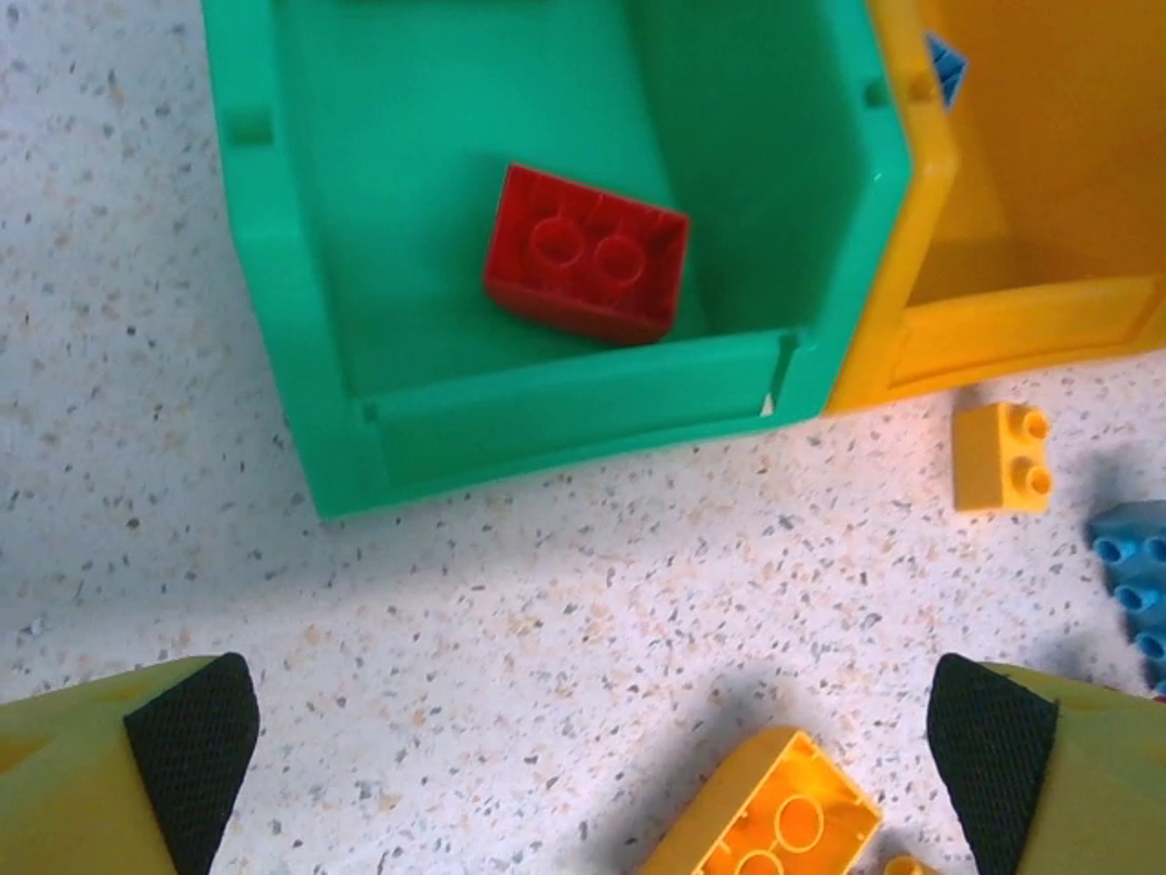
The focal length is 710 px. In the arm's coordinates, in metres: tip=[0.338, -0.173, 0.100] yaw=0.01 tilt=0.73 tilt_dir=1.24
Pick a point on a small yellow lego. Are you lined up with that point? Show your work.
Small yellow lego: at (997, 438)
Where the gripper would land, going straight down: (492, 643)
Gap right in the picture ~ 0.144 m
Gap up in the picture ~ 0.057 m
Picture right, in the arm's axes = (cos(yaw), sin(yaw)) = (cos(0.01), sin(0.01)) = (1.000, 0.010)
Picture up, in the arm's axes = (-sin(yaw), cos(yaw)) = (-0.010, 1.000)
Move = gap right * picture right + gap up * picture up = 0.144 * (1.000, 0.010) + 0.057 * (-0.010, 1.000) = (0.143, 0.058) m
New position = tip + move = (0.338, -0.173) + (0.143, 0.058) = (0.481, -0.115) m
Length of the move = sqrt(0.143**2 + 0.058**2) = 0.154 m
Lined up (within 0.02 m)? 0.154 >= 0.02, so no
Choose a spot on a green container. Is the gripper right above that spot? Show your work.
Green container: at (374, 117)
Where the gripper would land, going straight down: (492, 643)
Gap right in the picture ~ -0.037 m
Gap up in the picture ~ 0.137 m
Picture right, in the arm's axes = (cos(yaw), sin(yaw)) = (cos(0.01), sin(0.01)) = (1.000, 0.010)
Picture up, in the arm's axes = (-sin(yaw), cos(yaw)) = (-0.010, 1.000)
Move = gap right * picture right + gap up * picture up = -0.037 * (1.000, 0.010) + 0.137 * (-0.010, 1.000) = (-0.038, 0.137) m
New position = tip + move = (0.338, -0.173) + (-0.038, 0.137) = (0.300, -0.036) m
Length of the move = sqrt((-0.038)**2 + 0.137**2) = 0.142 m
Lined up (within 0.02 m)? 0.142 >= 0.02, so no
